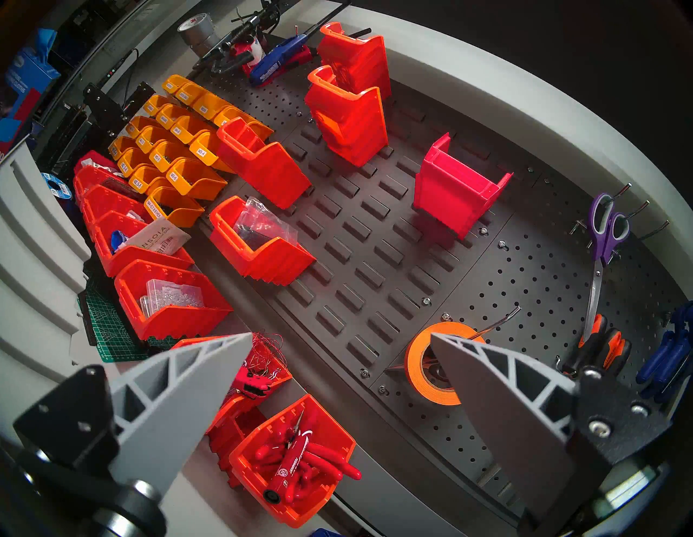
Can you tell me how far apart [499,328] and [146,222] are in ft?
2.362

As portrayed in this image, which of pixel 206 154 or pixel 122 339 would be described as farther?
pixel 206 154

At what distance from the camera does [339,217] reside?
48.4 centimetres

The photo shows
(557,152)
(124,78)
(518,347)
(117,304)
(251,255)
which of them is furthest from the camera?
(124,78)

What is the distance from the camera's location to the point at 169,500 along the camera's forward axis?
23.8cm

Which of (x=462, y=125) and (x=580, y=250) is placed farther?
(x=462, y=125)

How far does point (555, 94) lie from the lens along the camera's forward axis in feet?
1.781

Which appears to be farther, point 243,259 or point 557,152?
point 557,152

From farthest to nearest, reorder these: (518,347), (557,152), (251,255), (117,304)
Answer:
(557,152) → (117,304) → (518,347) → (251,255)

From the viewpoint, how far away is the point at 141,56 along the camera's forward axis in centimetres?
102.9

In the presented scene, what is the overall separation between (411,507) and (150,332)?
1.470 feet

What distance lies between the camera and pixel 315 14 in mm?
803

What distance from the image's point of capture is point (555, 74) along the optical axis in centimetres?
40.1

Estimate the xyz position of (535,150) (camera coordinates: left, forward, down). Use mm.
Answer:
(-437, 527, -261)

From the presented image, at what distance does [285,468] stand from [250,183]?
0.379 meters

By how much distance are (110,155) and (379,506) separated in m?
0.979

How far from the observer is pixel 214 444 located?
1.175ft

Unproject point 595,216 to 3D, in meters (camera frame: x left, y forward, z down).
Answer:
(-0.349, 0.302, -0.069)

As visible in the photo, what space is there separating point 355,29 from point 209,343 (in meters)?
1.025

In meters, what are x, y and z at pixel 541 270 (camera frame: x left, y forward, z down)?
(-0.319, 0.388, 0.006)

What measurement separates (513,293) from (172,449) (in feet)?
1.500

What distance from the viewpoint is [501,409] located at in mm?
66

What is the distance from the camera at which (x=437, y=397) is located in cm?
33.5
